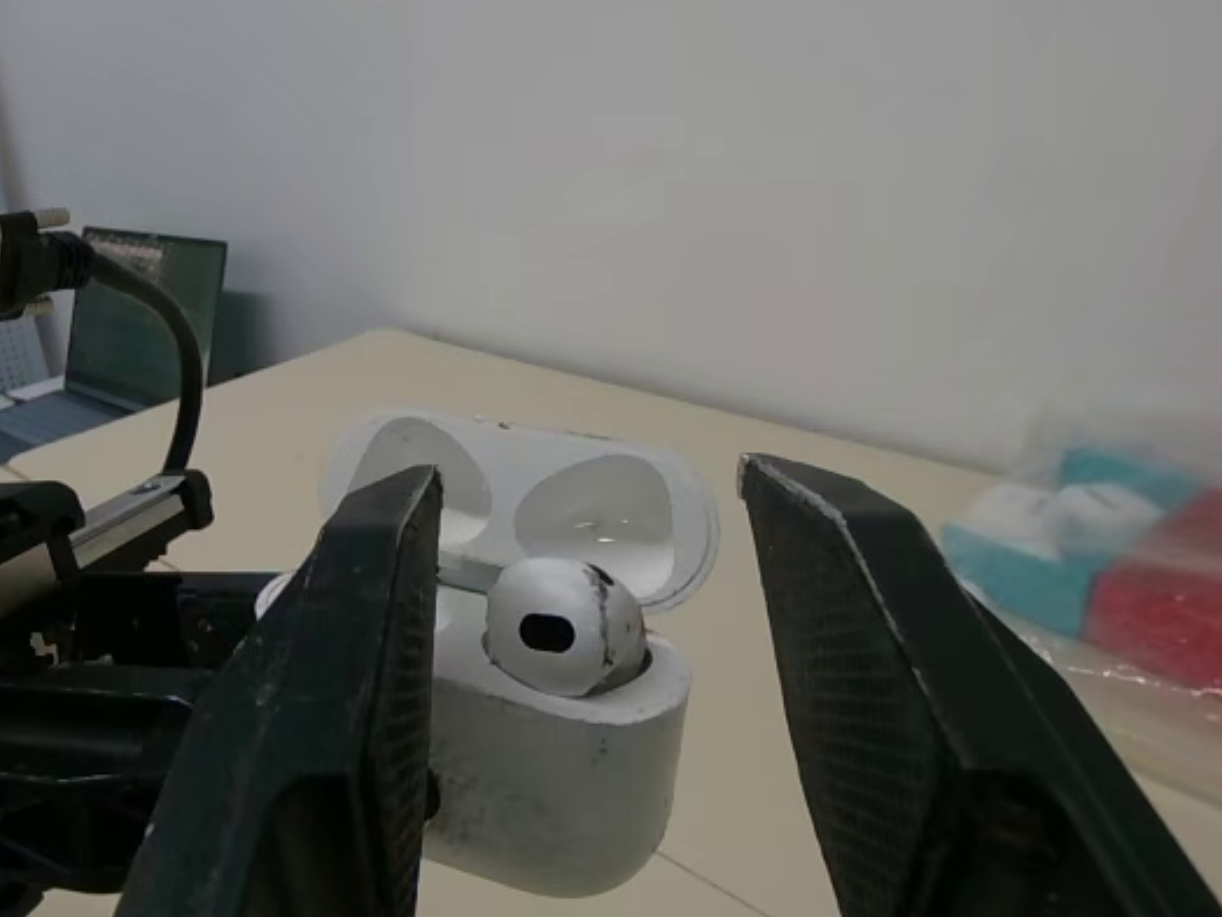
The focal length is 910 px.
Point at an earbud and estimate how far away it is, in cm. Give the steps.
Pixel: (565, 628)
Opposite edges: (488, 627), (642, 627)
Apparent size = 642 - 488 = 154 px
True size ≈ 1.7 cm
Distance from the camera = focal length · true size / apparent size = 910 · 1.7 / 154 = 10.0 cm
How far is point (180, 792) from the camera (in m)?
0.058
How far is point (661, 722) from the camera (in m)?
0.096
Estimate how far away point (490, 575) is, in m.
0.108
